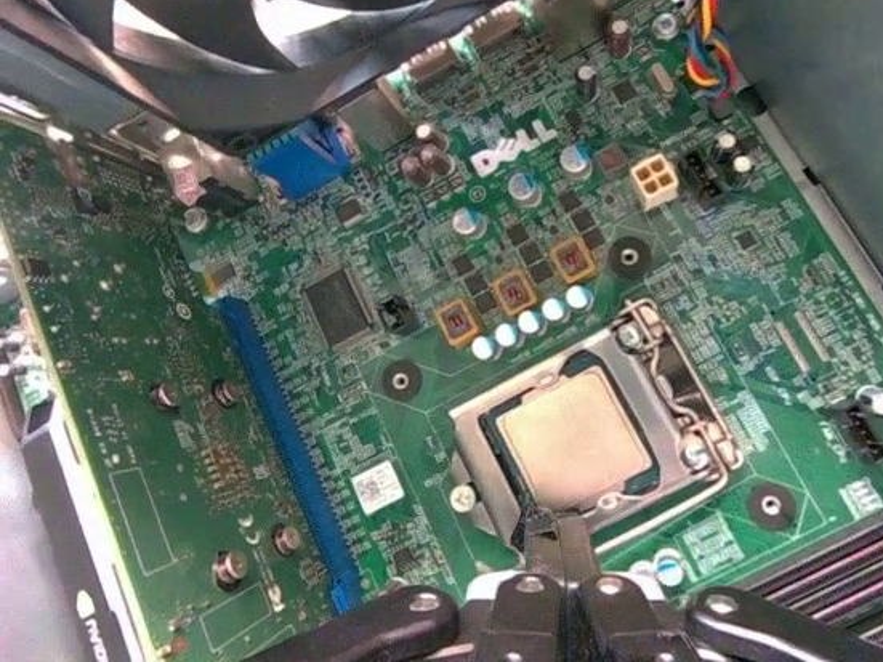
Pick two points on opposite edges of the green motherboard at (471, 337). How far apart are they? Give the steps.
True size ≈ 18.9 cm
Endpoints: (74, 425), (840, 256)
Size in pixels = √((840 − 74)² + (425 − 256)²) = 784 px
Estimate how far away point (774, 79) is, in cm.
17.9
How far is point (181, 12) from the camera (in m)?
0.12
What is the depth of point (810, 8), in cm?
14.6
